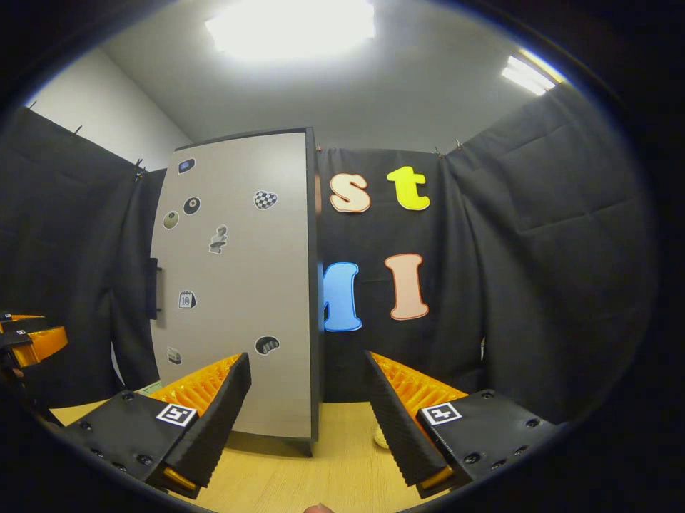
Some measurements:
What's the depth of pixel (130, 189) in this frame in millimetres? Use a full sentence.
Pixel (130, 189) appears at a camera distance of 705 millimetres.
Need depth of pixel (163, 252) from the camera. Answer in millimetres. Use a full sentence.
Looking through the camera, pixel (163, 252) is about 370 millimetres away.
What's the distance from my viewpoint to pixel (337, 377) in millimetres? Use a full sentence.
The distance between the camera and pixel (337, 377) comes out to 849 millimetres.
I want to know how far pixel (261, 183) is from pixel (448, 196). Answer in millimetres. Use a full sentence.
Pixel (261, 183) and pixel (448, 196) are 974 millimetres apart.
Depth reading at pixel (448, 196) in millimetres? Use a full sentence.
The camera depth at pixel (448, 196) is 1065 millimetres.
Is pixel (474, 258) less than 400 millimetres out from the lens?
Nope
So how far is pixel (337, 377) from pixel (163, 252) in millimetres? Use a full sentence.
The Euclidean distance from pixel (337, 377) to pixel (163, 252) measures 848 millimetres.
